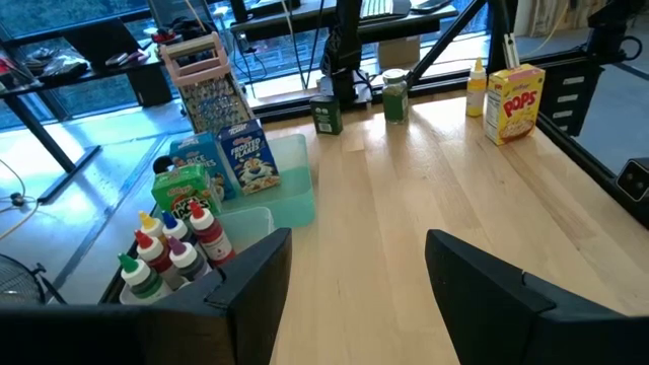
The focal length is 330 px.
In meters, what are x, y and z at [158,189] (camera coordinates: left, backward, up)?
(0.237, -0.459, -0.005)

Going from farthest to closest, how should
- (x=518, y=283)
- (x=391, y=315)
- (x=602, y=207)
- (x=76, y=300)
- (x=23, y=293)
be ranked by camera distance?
(x=76, y=300) → (x=23, y=293) → (x=602, y=207) → (x=391, y=315) → (x=518, y=283)

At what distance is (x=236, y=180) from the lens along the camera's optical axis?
589 mm

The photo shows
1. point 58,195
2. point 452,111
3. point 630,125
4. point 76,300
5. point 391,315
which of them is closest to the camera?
point 391,315

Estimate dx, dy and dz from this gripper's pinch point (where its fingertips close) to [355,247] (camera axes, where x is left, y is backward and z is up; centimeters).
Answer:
(-3.0, -36.2, -7.0)

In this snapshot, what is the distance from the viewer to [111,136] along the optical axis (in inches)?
119.80

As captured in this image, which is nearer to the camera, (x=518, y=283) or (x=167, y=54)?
(x=518, y=283)

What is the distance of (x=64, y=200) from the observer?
2322mm

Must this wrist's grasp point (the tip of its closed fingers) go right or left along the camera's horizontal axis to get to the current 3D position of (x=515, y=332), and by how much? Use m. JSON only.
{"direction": "right", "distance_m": 0.026}

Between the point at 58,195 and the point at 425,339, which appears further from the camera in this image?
the point at 58,195

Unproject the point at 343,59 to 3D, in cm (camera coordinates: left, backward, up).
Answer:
(-3.4, -71.2, 27.5)

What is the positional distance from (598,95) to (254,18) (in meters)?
2.39

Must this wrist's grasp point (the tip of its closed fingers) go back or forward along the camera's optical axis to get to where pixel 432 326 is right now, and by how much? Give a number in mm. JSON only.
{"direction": "forward", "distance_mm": 254}

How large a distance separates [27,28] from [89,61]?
201.2 centimetres

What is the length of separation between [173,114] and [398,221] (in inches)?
127.25

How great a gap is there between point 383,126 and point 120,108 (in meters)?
3.74

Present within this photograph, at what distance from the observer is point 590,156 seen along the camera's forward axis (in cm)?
51.8

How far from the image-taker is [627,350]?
4.2 cm

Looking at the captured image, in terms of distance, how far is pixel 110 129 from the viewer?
3.17 m

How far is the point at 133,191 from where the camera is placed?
2.26 meters

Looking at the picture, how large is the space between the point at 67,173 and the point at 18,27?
1.81 m

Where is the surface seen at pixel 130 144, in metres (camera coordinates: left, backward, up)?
(1.723, -2.846, 0.360)

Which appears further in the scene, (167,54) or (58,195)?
(58,195)

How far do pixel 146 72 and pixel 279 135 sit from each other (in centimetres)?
308.4

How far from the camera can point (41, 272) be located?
4.542ft

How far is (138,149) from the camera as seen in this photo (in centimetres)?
273.3

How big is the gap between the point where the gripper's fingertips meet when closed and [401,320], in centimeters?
30.8
